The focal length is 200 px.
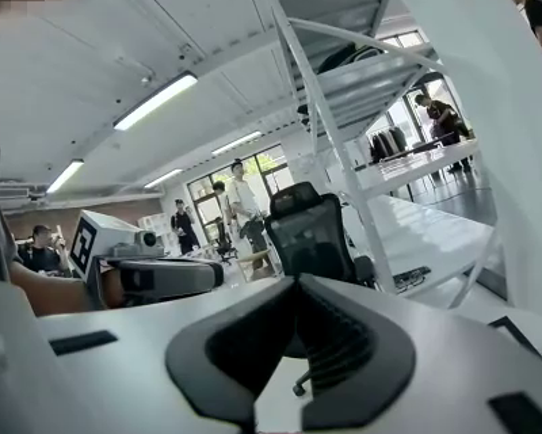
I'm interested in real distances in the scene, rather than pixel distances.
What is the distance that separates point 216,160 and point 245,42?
2921 millimetres

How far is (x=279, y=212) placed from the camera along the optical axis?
1.38 m

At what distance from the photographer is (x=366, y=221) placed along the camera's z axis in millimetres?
586

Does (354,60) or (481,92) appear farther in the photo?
(354,60)

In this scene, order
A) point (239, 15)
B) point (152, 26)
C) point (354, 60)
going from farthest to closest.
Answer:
1. point (239, 15)
2. point (152, 26)
3. point (354, 60)

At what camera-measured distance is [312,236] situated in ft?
4.30

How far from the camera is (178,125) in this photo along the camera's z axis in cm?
345.2

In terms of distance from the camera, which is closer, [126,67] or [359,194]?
[359,194]

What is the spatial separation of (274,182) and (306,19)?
3.87 m

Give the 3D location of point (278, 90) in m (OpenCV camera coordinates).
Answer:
(0.084, -2.382, 3.390)

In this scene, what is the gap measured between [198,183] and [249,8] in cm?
377.7

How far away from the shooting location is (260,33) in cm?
181.3

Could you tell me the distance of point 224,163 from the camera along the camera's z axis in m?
4.53

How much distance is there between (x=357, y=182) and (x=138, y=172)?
17.464 ft

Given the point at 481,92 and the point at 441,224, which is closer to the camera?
the point at 481,92

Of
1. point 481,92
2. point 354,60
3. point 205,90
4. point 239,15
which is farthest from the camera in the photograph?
point 205,90

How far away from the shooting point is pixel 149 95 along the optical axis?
189.3 cm

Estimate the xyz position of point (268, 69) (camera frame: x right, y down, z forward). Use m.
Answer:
(-0.097, -2.251, 2.656)

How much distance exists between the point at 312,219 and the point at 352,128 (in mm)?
973

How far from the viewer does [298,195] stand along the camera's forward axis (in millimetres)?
1328

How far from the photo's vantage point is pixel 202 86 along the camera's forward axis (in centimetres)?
255.9

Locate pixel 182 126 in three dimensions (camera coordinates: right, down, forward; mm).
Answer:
(-1744, -1646, 3560)

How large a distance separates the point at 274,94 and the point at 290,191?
309.4 centimetres
